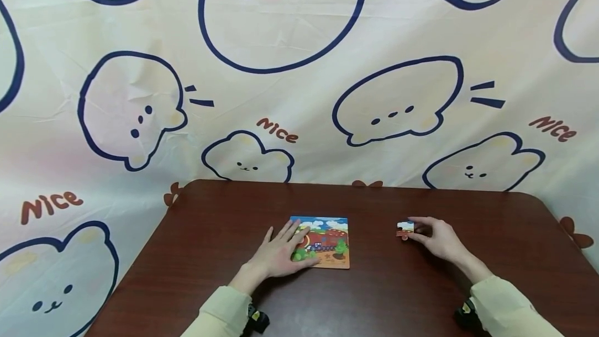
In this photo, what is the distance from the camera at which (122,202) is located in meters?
0.544

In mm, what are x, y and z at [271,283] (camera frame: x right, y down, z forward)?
(-58, 269, 556)

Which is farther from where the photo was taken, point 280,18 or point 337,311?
point 337,311

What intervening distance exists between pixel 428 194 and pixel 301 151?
38.2 centimetres

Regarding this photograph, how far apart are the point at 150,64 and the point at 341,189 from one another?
1.887 feet

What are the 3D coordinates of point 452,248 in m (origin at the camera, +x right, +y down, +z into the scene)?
(0.295, 0.172, 0.507)

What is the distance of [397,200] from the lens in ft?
2.389

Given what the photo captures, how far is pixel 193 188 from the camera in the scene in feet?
2.605

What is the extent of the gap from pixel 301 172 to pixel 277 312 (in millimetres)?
384

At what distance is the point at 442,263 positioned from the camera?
56.2cm

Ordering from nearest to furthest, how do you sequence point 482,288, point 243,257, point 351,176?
point 482,288 → point 243,257 → point 351,176

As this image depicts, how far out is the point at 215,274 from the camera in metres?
0.573

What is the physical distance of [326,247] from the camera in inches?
23.99

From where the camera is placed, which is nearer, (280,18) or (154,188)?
(280,18)

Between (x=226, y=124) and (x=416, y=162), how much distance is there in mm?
498

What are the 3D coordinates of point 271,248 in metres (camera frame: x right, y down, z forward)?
(-0.060, 0.190, 0.562)

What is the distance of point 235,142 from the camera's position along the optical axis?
66.9 cm

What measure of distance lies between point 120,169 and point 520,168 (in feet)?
3.004

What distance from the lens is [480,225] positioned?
2.060 ft

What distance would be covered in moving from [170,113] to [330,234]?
50.0 cm

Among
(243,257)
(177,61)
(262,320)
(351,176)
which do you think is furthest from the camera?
(351,176)

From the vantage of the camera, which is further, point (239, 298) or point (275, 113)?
point (275, 113)

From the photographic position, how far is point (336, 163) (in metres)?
0.722
